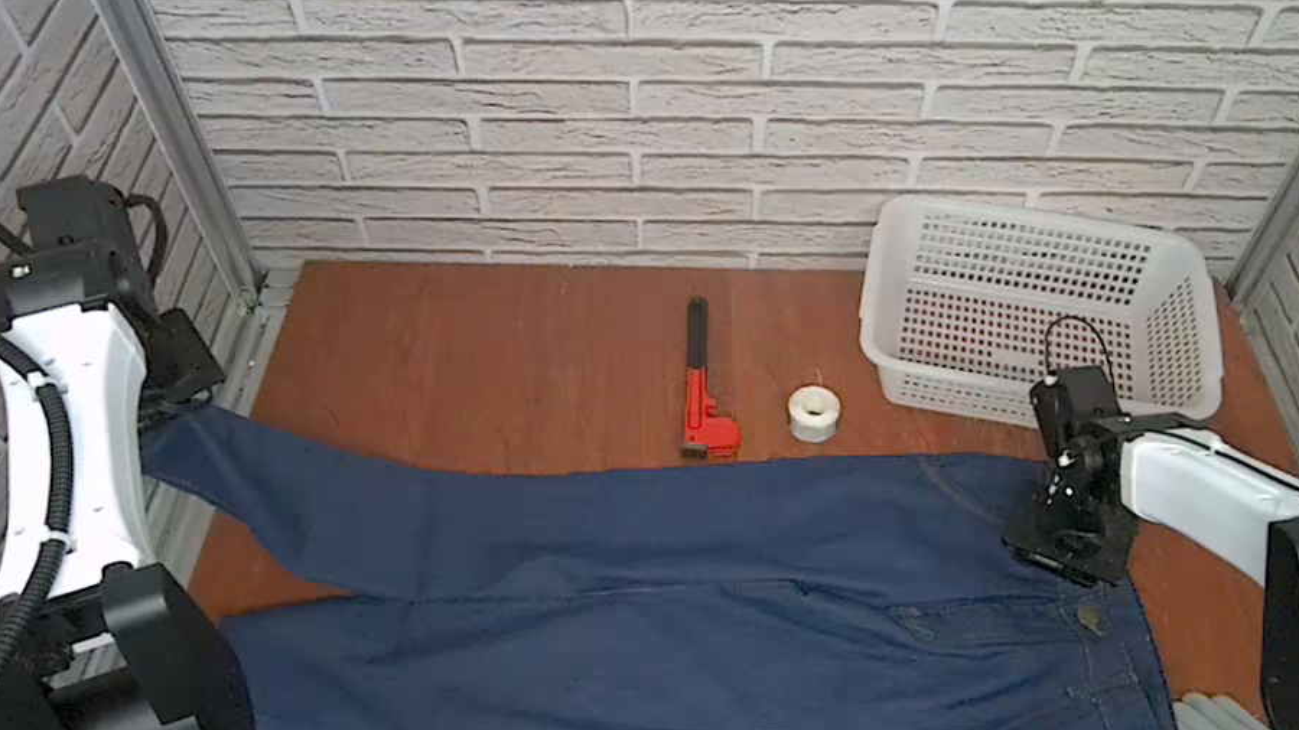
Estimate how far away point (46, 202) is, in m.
0.652
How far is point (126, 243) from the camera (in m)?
0.683
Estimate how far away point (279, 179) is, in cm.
117.2
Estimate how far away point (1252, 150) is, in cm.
115.3
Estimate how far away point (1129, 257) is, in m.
1.181
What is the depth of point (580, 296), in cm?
123.4
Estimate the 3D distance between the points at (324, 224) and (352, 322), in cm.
12.0
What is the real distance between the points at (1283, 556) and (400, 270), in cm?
99.8
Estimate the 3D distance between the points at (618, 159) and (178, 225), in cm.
48.6
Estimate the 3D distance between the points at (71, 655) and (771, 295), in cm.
86.7
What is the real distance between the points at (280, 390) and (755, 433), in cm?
51.9
